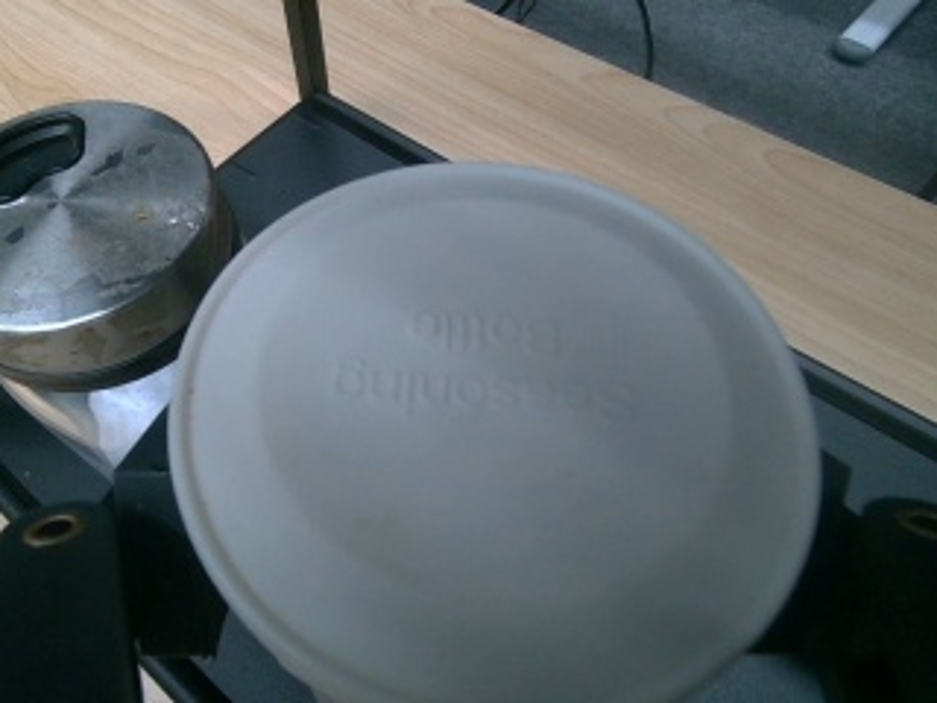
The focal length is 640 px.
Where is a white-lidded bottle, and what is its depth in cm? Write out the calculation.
Location: (496, 440)
Edge pixels: (171, 433), (815, 433)
Apparent size = 815 - 171 = 644 px
Real size ≈ 7.1 cm
Distance from the camera = focal length · real size / apparent size = 640 · 7.1 / 644 = 7.1 cm
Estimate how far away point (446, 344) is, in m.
0.075
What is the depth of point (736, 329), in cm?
7.5
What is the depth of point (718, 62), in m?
1.301
